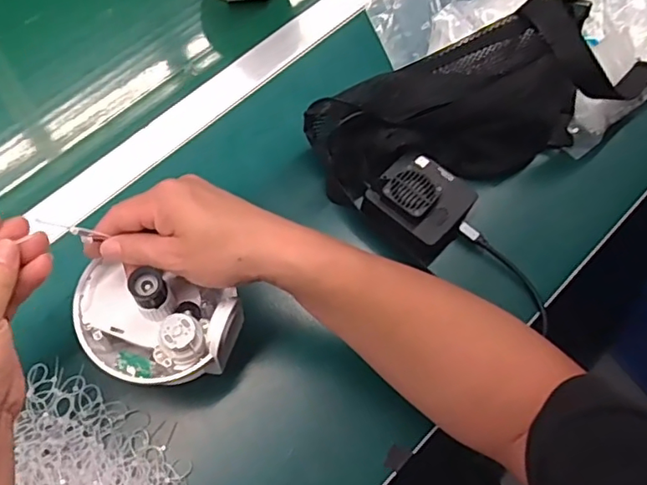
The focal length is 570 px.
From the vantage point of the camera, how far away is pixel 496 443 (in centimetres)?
39.9

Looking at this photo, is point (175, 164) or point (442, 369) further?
point (175, 164)

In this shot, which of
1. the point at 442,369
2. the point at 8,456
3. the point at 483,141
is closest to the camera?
the point at 8,456

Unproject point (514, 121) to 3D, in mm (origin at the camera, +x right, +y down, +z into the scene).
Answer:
(168, -109, 534)

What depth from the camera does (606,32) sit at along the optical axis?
1.939ft

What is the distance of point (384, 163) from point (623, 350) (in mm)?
864

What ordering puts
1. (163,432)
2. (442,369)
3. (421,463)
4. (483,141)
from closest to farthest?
(442,369)
(163,432)
(483,141)
(421,463)

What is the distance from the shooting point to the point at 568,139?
1.868 feet

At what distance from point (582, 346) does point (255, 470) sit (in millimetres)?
986

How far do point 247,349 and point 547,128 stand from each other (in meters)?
0.346

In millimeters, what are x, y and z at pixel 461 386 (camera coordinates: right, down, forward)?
(89, 97, 388)

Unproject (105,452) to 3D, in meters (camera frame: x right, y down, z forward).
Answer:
(-0.168, 0.162, 0.419)

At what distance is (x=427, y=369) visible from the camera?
1.287 ft

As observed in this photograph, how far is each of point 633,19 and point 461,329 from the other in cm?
41.4

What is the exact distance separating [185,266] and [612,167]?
1.388 ft

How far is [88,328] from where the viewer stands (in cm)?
40.0

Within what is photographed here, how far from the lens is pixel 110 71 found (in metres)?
0.587

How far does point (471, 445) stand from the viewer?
41.1cm

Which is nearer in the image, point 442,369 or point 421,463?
point 442,369

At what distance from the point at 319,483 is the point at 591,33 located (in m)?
0.494

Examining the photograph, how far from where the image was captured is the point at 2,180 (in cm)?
53.3

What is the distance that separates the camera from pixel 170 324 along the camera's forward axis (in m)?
0.379

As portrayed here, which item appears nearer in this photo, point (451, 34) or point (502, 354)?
point (502, 354)
